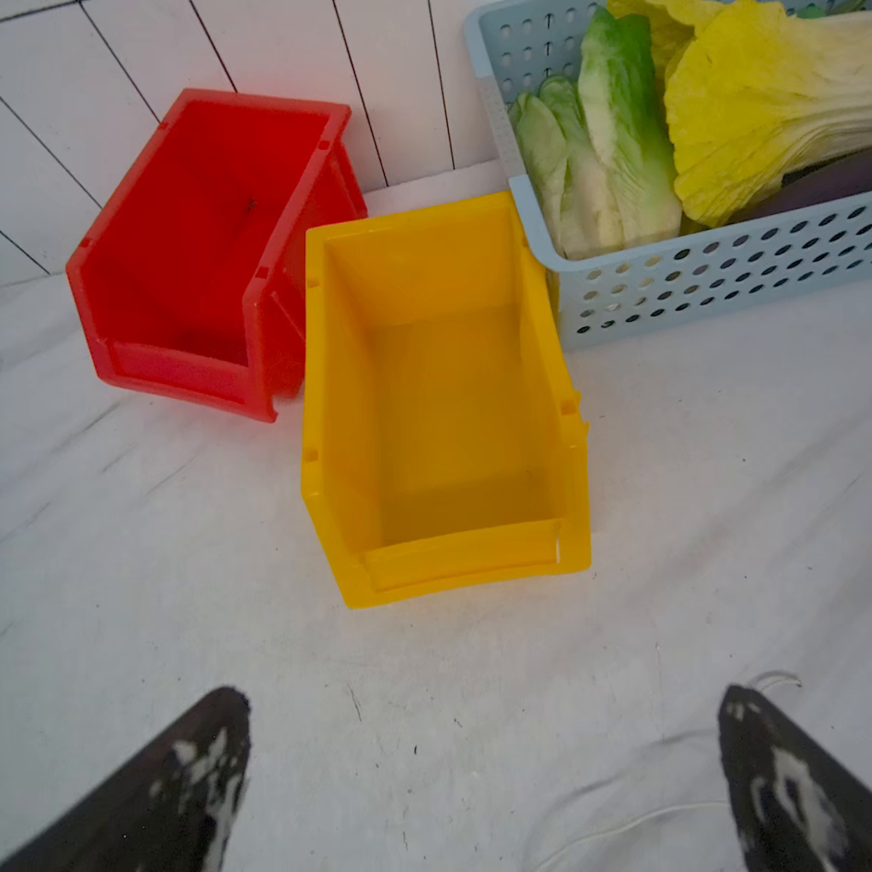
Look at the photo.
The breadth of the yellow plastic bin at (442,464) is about 11.9 centimeters.
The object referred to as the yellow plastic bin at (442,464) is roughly 18.1 centimeters long.
